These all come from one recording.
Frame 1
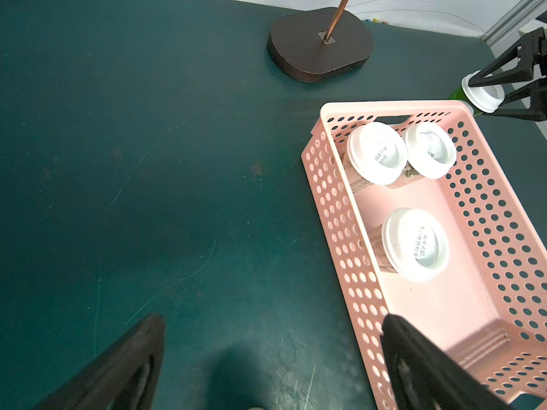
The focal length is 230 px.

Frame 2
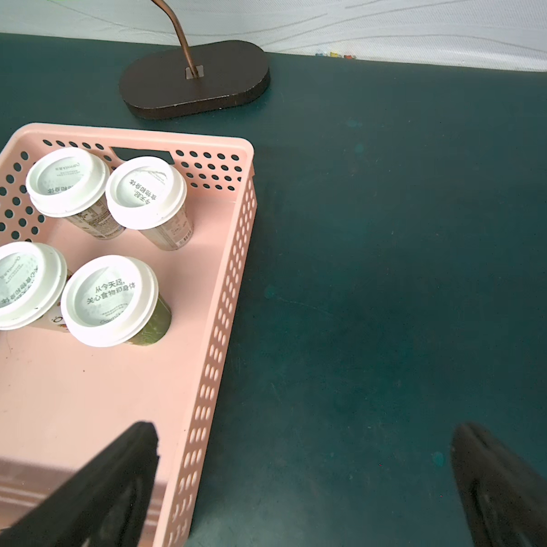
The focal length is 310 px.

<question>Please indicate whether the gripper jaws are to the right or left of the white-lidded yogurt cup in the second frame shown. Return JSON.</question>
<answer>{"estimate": "right"}</answer>
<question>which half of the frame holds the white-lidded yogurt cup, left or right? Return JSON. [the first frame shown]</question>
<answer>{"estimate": "right"}</answer>
